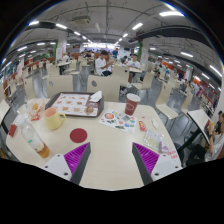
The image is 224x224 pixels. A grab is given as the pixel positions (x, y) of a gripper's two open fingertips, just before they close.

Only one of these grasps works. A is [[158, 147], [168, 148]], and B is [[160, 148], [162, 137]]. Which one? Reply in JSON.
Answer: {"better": "A", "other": "finger_hits_object"}

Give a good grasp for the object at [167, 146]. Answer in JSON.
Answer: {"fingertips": [[158, 151], [170, 152]]}

